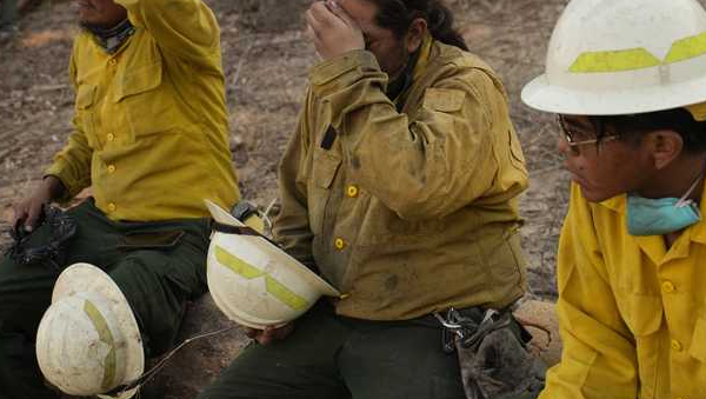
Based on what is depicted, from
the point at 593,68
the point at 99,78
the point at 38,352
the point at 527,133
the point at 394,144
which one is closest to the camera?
the point at 593,68

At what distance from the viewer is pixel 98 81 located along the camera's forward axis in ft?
12.1

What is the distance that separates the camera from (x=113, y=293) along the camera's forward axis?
3173mm

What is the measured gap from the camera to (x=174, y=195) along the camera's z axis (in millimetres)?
3579

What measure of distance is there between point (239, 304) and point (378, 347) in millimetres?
370

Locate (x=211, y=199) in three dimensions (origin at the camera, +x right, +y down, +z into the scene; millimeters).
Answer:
(-455, 0, 3596)

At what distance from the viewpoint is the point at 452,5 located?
8.04m

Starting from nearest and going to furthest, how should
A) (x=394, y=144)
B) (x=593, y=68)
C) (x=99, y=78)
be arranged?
(x=593, y=68)
(x=394, y=144)
(x=99, y=78)

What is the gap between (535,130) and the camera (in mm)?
5731

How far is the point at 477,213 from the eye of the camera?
2884mm

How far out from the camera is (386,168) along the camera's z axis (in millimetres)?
2622

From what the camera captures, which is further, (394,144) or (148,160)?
(148,160)

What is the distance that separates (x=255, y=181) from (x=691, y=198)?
12.1ft

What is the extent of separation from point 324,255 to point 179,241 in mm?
660

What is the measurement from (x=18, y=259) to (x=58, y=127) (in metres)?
3.83

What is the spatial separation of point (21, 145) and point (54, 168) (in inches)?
130

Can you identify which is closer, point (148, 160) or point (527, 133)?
point (148, 160)

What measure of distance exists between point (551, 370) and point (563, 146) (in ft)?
1.76

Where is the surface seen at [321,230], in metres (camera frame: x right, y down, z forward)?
(-0.08, 0.08, 3.05)

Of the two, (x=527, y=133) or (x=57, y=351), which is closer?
(x=57, y=351)

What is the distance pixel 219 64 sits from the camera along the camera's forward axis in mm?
3607

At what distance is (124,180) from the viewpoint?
11.8 ft

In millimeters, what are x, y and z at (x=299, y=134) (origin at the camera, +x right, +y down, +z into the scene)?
(-153, -185, 3210)
